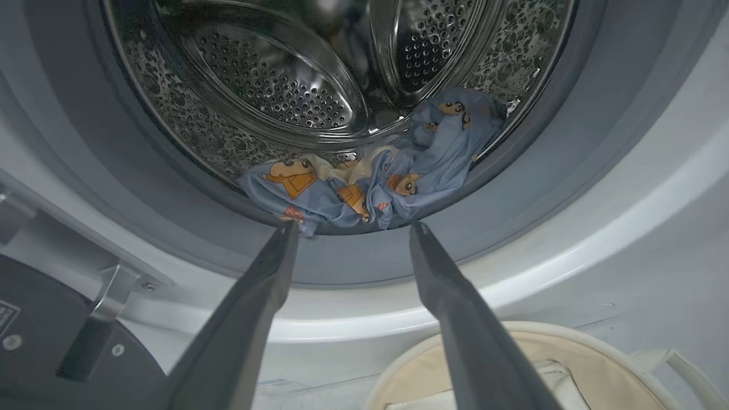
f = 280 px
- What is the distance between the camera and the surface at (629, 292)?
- Roughly 28.1 centimeters.
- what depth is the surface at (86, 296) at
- Roughly 18.1 centimeters.
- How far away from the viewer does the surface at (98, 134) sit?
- Roughly 13.8 centimeters.
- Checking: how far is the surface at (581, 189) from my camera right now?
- Roughly 18.2 centimeters.
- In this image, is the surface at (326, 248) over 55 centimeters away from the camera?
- No.
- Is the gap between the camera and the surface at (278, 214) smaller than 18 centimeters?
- No.
